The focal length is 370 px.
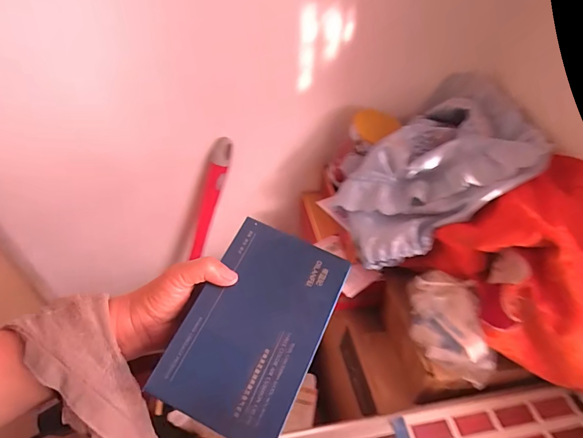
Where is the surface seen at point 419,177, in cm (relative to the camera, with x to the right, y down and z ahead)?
(20.6, -6.7, 59.5)

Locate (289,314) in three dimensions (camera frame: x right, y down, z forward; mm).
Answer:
(-2, 86, 334)

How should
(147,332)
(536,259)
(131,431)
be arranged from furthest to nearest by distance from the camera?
1. (536,259)
2. (147,332)
3. (131,431)

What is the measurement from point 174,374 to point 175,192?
62.3 centimetres

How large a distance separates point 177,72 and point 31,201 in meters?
0.504

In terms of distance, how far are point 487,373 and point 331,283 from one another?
0.324m

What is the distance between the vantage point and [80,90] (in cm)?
54.8

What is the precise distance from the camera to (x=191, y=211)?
93.1 centimetres

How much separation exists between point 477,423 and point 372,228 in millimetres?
306

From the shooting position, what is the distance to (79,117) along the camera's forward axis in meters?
0.622

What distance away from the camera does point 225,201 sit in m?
0.913

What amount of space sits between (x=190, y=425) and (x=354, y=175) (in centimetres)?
59.0

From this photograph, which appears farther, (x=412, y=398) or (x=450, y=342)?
(x=412, y=398)

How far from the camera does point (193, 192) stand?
34.82 inches

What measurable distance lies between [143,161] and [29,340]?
1.724 ft

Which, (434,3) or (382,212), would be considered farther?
(434,3)

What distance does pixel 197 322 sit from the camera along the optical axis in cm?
32.9

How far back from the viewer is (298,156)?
840 mm

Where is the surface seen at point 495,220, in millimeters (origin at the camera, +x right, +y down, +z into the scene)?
(263, 2, 478)

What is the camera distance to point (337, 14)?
60.8 centimetres

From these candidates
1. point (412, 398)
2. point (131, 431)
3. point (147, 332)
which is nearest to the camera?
point (131, 431)

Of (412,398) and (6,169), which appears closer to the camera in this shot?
(412,398)

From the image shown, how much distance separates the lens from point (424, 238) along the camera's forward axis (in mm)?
564
